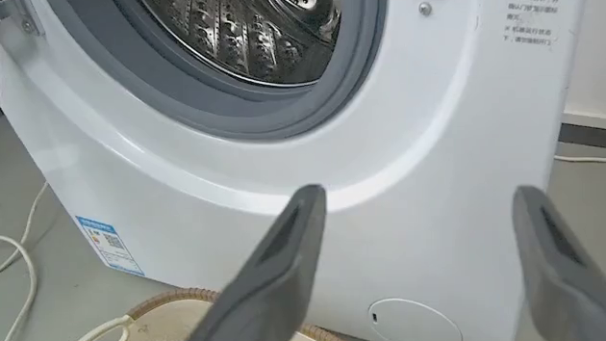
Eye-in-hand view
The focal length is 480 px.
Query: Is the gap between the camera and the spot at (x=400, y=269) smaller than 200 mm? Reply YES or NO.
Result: NO.
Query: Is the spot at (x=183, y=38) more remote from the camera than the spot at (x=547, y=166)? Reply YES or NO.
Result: YES.
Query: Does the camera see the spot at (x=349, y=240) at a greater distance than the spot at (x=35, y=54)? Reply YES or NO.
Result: NO.
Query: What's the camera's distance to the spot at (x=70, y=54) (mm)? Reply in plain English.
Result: Looks like 531 mm.
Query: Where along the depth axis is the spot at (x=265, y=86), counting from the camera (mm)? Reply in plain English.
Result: It's about 543 mm away.
